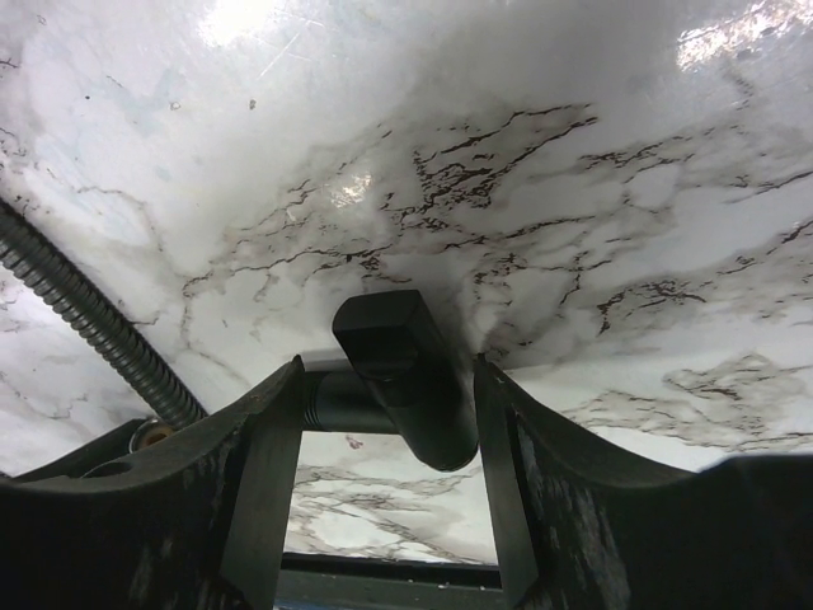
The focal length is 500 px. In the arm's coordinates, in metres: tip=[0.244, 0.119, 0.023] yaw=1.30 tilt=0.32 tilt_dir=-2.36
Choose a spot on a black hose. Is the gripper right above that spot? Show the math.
Black hose: at (29, 254)
Spot straight below the gripper: (389, 373)
Gap right in the picture ≈ -0.124 m
Gap up in the picture ≈ 0.020 m
Picture right, in the arm's axes = (cos(yaw), sin(yaw)) = (cos(1.30), sin(1.30)) = (0.267, 0.964)
Picture up, in the arm's axes = (-sin(yaw), cos(yaw)) = (-0.964, 0.267)
Move = gap right × picture right + gap up × picture up = -0.124 × (0.267, 0.964) + 0.020 × (-0.964, 0.267) = (-0.052, -0.114) m
New position = tip + move = (0.244, 0.119) + (-0.052, -0.114) = (0.192, 0.005) m
Length of the move = √((-0.052)² + (-0.114)²) = 0.125 m
Lined up (within 0.02 m)? 0.125 ≥ 0.02, so no
